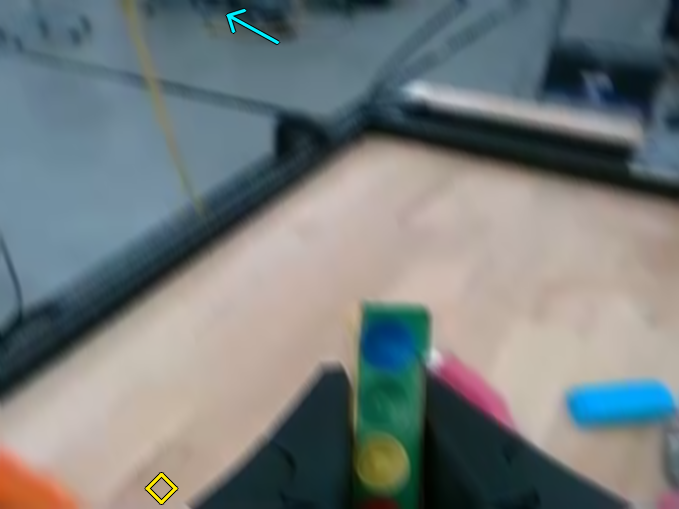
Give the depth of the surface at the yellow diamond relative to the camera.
12.1 inches

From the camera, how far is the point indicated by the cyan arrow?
179.3 inches

